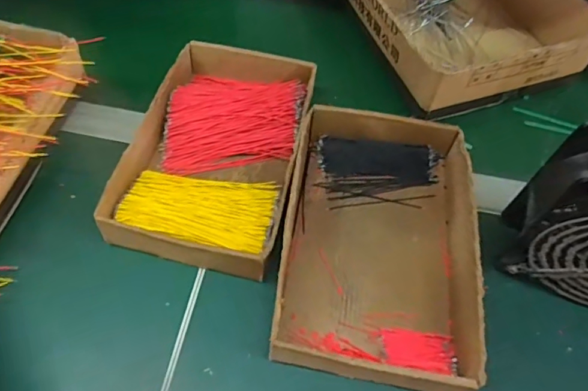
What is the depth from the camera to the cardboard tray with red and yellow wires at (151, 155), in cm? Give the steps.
Opposite edges: (230, 46), (176, 260)
Physical span across the view ≈ 21.2 cm
Span in the image = √((230 - 176)² + (260 - 46)²) = 221 px
Focal length ≈ 470 px
Distance = focal length × physical span / span in the image = 470 × 21.2 / 221 = 45.1 cm
